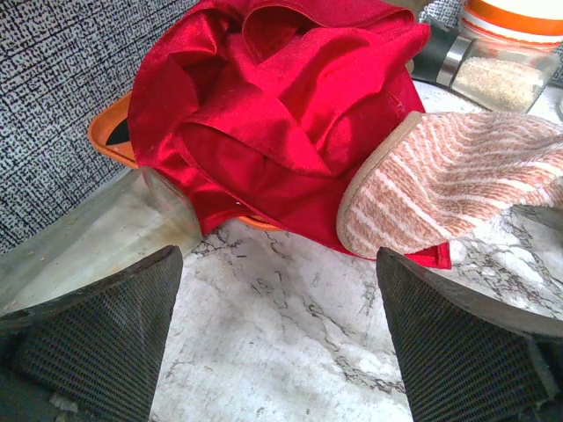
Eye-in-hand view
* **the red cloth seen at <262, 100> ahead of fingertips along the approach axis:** 12.4 cm
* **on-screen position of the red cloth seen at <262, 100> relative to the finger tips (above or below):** above
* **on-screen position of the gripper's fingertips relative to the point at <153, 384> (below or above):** above
